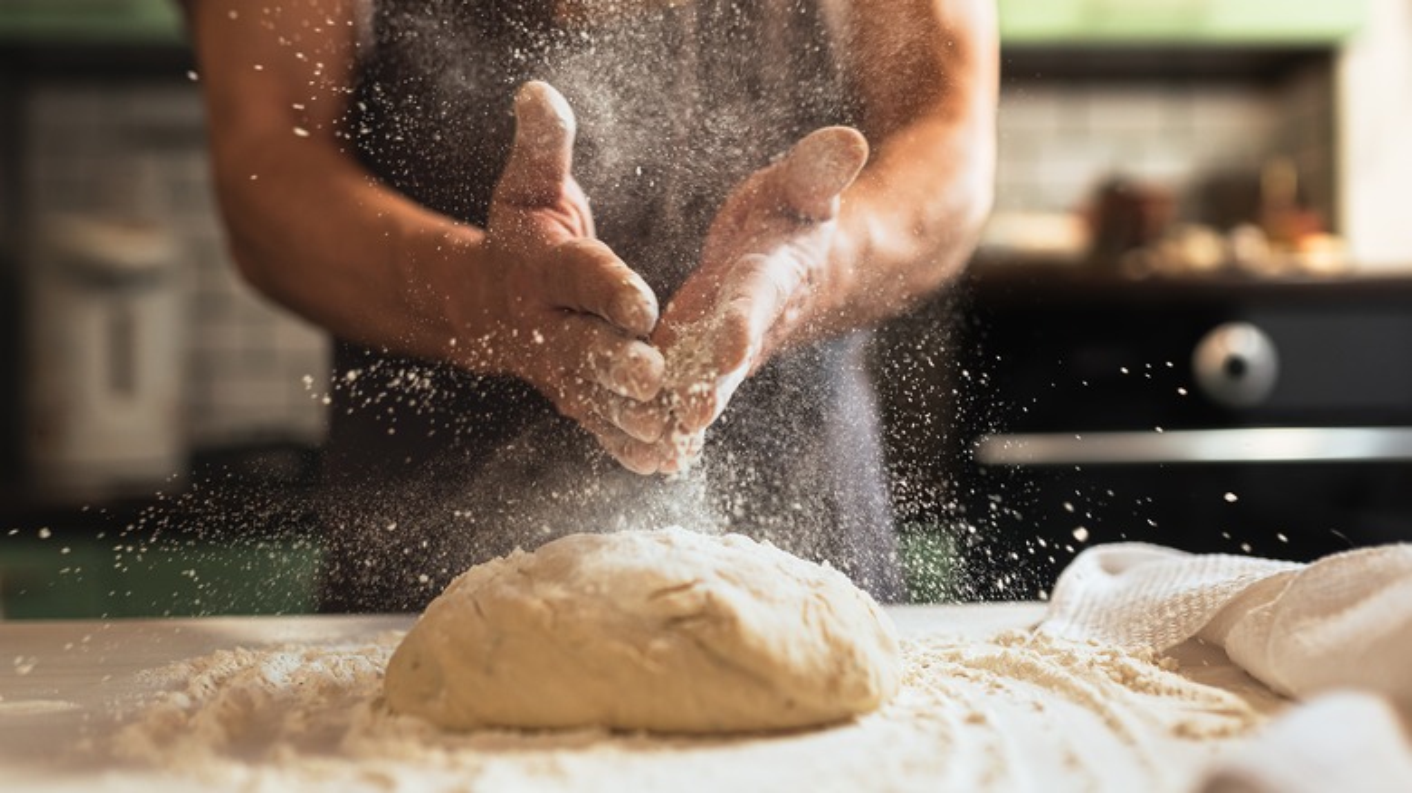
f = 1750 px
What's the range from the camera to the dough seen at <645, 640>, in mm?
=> I'd estimate 808 millimetres.
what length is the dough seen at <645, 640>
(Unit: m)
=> Looks like 0.230 metres.
